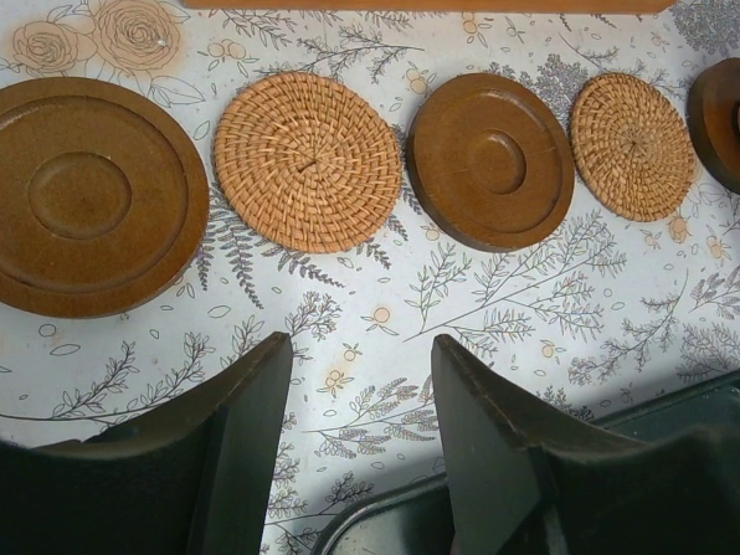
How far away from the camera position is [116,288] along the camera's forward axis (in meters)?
0.208

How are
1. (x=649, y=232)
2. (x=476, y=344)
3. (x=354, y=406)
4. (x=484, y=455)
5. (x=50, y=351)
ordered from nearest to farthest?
(x=484, y=455)
(x=50, y=351)
(x=354, y=406)
(x=476, y=344)
(x=649, y=232)

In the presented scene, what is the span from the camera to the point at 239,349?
23.2 cm

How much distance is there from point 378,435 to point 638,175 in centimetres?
24.7

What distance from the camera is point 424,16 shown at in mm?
297

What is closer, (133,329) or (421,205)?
(133,329)

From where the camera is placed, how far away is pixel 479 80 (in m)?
0.289

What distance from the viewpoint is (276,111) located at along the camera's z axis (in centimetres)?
25.0

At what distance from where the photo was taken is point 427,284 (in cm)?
26.9

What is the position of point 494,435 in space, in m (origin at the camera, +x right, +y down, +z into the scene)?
(0.021, 0.026, 0.079)

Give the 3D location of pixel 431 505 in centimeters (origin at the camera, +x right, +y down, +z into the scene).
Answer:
(3.2, 11.8, 24.7)

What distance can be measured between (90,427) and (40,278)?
67 mm

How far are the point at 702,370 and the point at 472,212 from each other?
0.663 ft

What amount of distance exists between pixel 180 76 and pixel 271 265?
106 mm

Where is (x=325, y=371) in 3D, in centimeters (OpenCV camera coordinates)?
(-2.2, 4.8, 24.4)

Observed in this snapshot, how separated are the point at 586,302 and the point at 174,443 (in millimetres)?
286

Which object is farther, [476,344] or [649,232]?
[649,232]

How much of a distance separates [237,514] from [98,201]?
0.176m

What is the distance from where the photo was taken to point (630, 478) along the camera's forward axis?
4.4 cm

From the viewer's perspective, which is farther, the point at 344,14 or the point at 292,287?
the point at 344,14

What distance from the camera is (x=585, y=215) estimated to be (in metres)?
0.313

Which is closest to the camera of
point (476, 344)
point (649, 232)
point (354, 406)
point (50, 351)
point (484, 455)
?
point (484, 455)

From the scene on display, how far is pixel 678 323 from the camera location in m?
0.324
